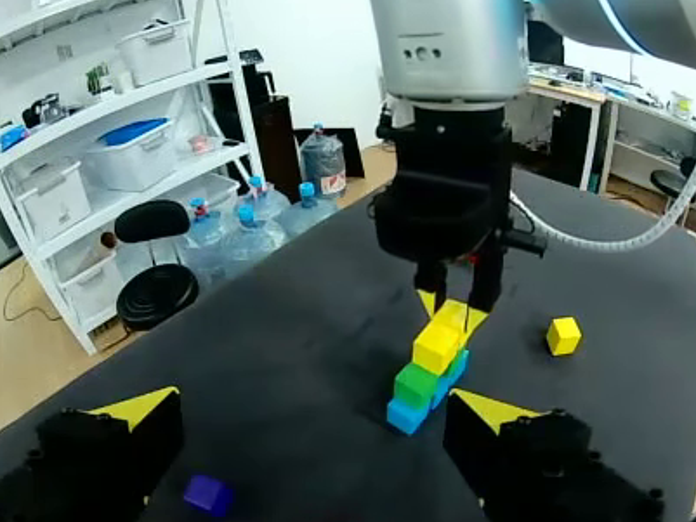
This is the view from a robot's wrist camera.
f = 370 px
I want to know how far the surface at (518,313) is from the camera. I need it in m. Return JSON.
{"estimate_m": 0.43}
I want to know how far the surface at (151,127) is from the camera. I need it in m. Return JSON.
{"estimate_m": 1.28}
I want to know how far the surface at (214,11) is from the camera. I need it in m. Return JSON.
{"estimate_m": 1.57}
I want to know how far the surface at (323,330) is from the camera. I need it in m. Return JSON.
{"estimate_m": 0.44}
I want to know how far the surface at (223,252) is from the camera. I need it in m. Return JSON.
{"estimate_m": 1.33}
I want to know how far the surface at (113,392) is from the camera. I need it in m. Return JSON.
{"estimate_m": 0.36}
